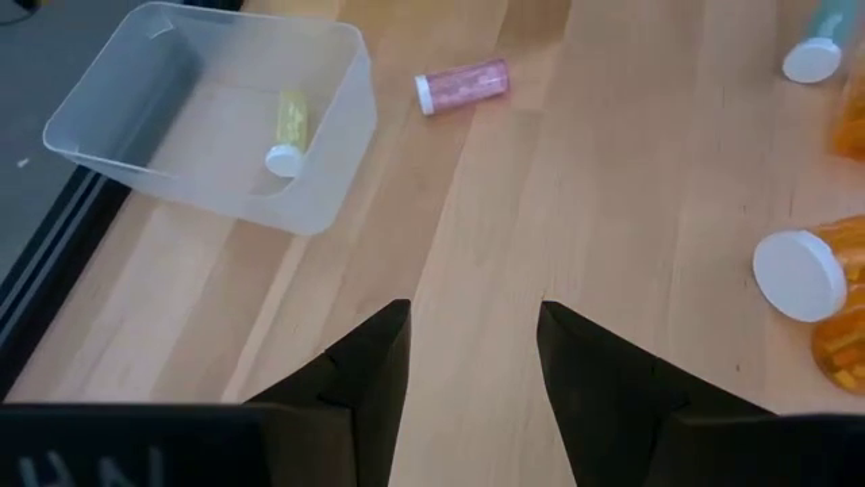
For my lab report, what is the width of the pink vial at [464, 85]?
A. 1.8 inches B. 3.4 inches C. 0.9 inches
C. 0.9 inches

Where along the depth axis is the white cap at [798, 268], counting from the camera?
A. 8.3 inches B. 3.8 inches
A. 8.3 inches

From the image, estimate how long the pink vial at [464, 85] really is.
A. 4.1 inches B. 2.5 inches C. 6.7 inches D. 1.5 inches
B. 2.5 inches

what's the real distance the white cap at [798, 268] to the pink vial at [464, 85]
A. 4.8 inches B. 2.7 inches C. 8.6 inches
C. 8.6 inches

